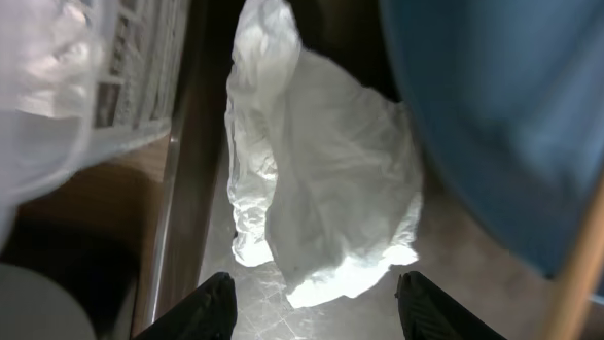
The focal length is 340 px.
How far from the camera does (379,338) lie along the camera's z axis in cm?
14.6

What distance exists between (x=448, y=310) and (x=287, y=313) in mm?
91

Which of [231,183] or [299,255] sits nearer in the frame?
[299,255]

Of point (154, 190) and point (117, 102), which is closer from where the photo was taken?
point (117, 102)

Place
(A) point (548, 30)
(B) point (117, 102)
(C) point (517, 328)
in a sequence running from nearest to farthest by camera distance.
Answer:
(B) point (117, 102), (A) point (548, 30), (C) point (517, 328)

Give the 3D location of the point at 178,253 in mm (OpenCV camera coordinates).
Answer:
(-48, 33, 131)

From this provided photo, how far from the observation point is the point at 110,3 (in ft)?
0.207

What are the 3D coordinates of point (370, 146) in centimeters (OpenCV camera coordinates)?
(2.2, -0.7, 10.5)

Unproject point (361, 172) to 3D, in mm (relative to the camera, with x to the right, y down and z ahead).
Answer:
(19, 1, 105)

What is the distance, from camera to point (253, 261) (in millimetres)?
133

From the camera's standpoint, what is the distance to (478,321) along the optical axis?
0.207 feet

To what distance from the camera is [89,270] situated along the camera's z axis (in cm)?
11.3

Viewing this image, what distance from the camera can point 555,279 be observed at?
8.7 centimetres

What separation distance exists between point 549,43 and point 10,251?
19.5 centimetres

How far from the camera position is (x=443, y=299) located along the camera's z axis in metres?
0.073

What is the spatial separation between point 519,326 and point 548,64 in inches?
4.46

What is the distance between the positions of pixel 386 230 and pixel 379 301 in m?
0.054

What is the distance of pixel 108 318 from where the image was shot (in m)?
0.111

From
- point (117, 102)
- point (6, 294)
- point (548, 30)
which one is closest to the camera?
point (117, 102)

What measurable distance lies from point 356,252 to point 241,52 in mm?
70

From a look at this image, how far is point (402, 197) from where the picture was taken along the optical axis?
107 mm

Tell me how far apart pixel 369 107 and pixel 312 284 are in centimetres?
5.9
